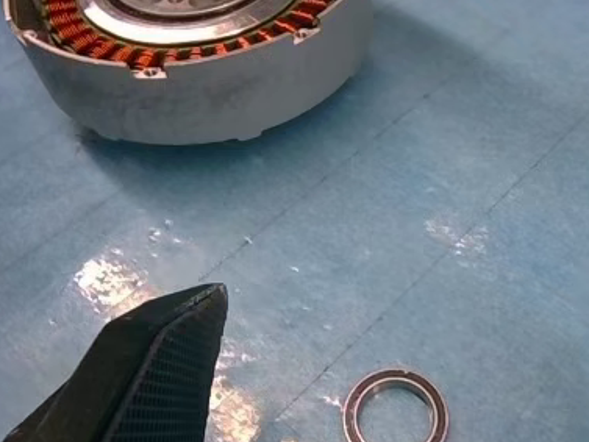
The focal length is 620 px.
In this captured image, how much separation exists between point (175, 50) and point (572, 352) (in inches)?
4.56

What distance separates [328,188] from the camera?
16.0 cm

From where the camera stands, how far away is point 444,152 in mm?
163

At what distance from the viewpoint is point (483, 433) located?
119 mm

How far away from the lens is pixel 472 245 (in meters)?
0.145

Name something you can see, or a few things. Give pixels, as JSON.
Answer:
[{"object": "small metal ring", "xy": [396, 419]}]

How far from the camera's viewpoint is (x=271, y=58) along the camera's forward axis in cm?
14.4

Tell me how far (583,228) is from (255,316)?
0.268 ft

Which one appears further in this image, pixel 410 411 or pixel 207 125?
pixel 207 125

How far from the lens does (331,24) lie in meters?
0.150

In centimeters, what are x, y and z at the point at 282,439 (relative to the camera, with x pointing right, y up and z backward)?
(-0.2, -4.4, -12.4)

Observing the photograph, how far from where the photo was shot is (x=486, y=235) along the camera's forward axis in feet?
0.480

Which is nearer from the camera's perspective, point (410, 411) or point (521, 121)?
point (410, 411)

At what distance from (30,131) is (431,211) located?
0.378 feet

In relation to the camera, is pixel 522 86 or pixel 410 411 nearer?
pixel 410 411

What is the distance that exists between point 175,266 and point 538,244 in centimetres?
8.7

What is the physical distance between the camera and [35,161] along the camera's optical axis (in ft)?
0.579

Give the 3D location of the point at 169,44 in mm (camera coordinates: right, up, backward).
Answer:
(-30, 43, -156)
